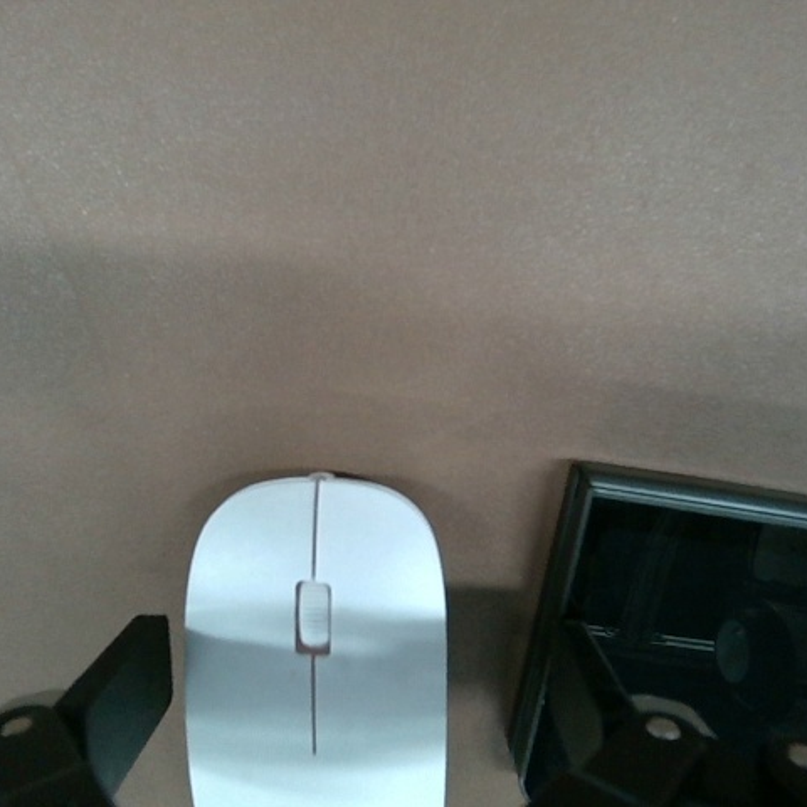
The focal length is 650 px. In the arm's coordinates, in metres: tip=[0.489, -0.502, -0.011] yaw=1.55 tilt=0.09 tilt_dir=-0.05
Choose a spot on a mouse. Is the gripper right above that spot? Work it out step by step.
Mouse: pixel (316, 673)
Going straight down, the gripper lands at: (361, 657)
Offset right in the picture: about -0.007 m
Offset up in the picture: about 0.014 m (as if seen from straight overhead; perspective puts the point's pixel below the landing spot)
Picture right, in the arm's axes = (cos(yaw), sin(yaw)) = (cos(1.55), sin(1.55)) = (0.021, 1.000)
Picture up, in the arm's axes = (-sin(yaw), cos(yaw)) = (-1.000, 0.021)
Move = offset right * picture right + offset up * picture up = -0.007 * (0.021, 1.000) + 0.014 * (-1.000, 0.021) = (-0.014, -0.007) m
Target = tip + move = (0.489, -0.502) + (-0.014, -0.007) = (0.475, -0.509) m
Length of the move = sqrt((-0.014)^2 + (-0.007)^2) = 0.016 m
Lined up (within 0.02 m)? 0.016 < 0.02, so yes
